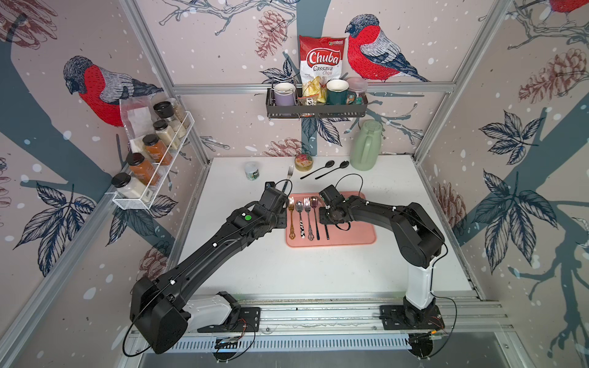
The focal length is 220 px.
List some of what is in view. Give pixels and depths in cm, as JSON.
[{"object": "yellow round tin", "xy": [303, 162], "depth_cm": 117.0}, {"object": "black spoon near tin", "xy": [330, 163], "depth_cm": 120.3}, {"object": "green plastic jug", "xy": [365, 151], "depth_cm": 102.2}]
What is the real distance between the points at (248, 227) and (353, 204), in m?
0.344
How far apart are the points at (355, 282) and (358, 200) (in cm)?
33.5
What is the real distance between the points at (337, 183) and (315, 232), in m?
0.231
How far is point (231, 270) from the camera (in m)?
0.852
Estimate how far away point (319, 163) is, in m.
1.213
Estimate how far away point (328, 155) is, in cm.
126.8
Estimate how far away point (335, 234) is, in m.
0.931
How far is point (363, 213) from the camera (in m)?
0.656
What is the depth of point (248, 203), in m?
0.588
